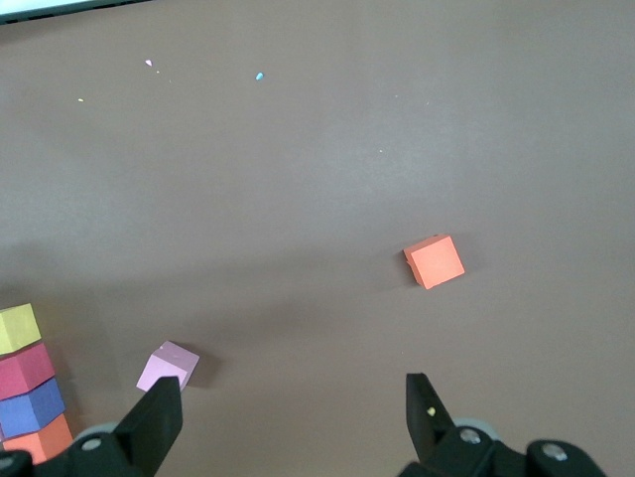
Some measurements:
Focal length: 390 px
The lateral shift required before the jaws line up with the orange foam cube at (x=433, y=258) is 7.0 inches right.
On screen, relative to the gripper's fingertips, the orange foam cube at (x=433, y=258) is higher.
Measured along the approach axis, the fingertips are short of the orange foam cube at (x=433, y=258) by 15.3 inches.
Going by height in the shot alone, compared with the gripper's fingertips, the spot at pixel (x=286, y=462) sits lower.
